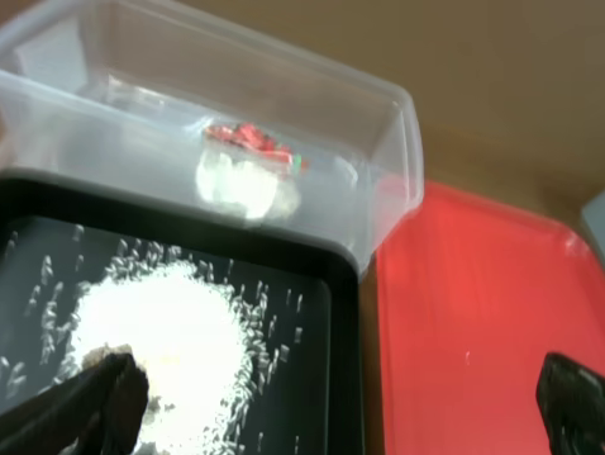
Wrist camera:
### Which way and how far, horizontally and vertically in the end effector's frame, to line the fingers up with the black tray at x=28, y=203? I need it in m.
It's 0.228 metres to the left and 0.041 metres down.

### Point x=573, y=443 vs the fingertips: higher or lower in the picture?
Point x=573, y=443 is lower in the picture.

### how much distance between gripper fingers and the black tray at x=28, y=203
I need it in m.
Around 0.308 metres, I'd say.

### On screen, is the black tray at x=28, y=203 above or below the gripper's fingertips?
The black tray at x=28, y=203 appears above the gripper's fingertips in the picture.

